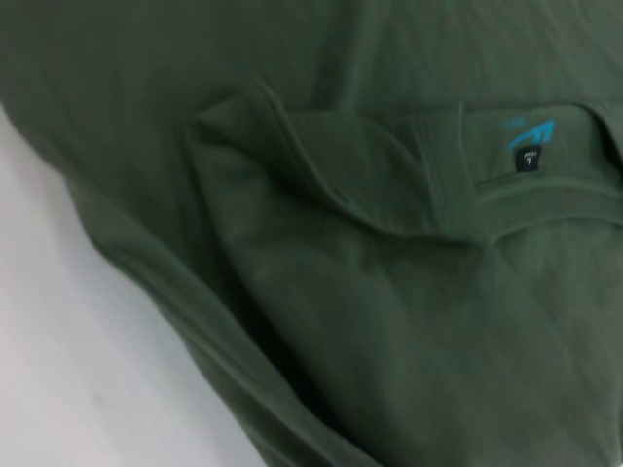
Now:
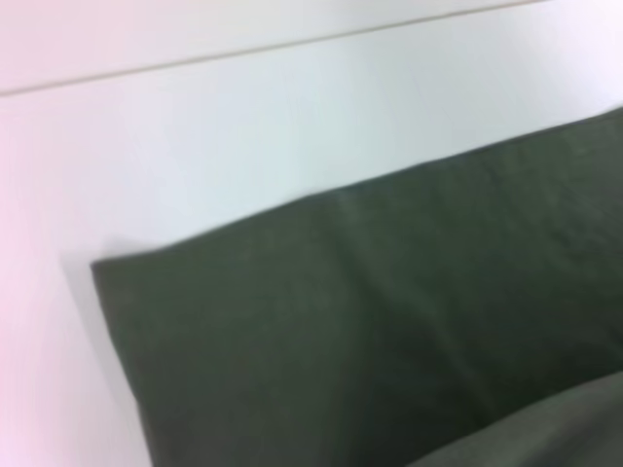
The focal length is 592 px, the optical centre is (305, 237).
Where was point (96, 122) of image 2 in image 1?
out of view
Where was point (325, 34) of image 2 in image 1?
out of view
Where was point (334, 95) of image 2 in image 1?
out of view
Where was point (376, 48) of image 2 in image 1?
out of view
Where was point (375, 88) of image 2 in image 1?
out of view
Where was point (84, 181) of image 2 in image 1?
out of view
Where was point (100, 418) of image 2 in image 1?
out of view
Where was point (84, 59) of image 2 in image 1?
out of view
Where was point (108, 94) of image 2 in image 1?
out of view
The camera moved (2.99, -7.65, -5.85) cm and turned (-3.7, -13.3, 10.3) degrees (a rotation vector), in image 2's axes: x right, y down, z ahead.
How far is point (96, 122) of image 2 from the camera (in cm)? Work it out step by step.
In image 1: out of view, so can't triangulate
Estimated depth ~ 32.5 cm
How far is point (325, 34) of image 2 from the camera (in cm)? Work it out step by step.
In image 1: out of view, so can't triangulate
Estimated depth ~ 36.9 cm
